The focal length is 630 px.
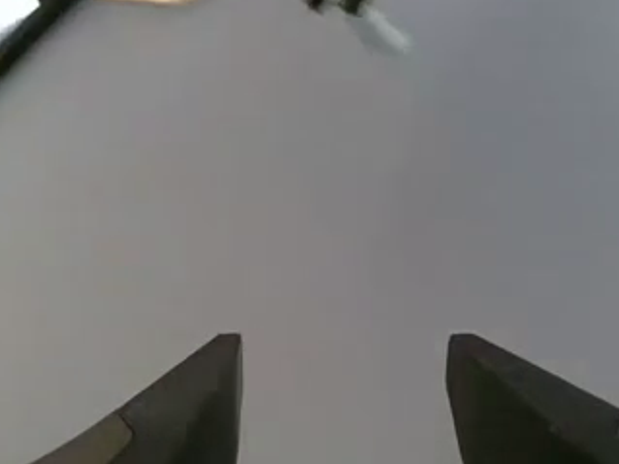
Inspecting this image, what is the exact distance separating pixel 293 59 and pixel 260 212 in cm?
13.0

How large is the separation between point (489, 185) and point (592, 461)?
0.231m

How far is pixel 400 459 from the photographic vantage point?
0.692ft

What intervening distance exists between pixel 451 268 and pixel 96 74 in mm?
314

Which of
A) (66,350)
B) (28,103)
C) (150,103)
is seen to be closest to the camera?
(66,350)

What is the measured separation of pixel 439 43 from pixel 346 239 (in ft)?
0.489

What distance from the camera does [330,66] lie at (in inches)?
14.90

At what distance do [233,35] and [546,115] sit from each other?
0.734 feet

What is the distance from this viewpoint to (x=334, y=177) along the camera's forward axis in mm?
315

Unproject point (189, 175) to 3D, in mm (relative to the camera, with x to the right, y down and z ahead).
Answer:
(-67, -31, 346)

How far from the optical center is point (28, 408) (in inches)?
10.44

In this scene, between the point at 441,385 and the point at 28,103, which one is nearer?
the point at 441,385

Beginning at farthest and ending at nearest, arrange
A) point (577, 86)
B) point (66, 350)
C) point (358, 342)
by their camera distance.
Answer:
point (577, 86) > point (66, 350) > point (358, 342)

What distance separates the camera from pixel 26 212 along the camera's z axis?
1.196 feet

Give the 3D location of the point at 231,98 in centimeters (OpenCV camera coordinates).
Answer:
(-4.8, -8.2, 38.5)

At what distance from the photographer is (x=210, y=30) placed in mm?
449

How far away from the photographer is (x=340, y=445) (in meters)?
0.219

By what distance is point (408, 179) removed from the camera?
0.300 m

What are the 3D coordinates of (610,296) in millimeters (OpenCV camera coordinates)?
(110, 24, 234)

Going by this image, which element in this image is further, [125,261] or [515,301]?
[125,261]

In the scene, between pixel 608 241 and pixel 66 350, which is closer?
pixel 608 241

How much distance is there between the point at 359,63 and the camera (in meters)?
0.373

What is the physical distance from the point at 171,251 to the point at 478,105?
171 mm
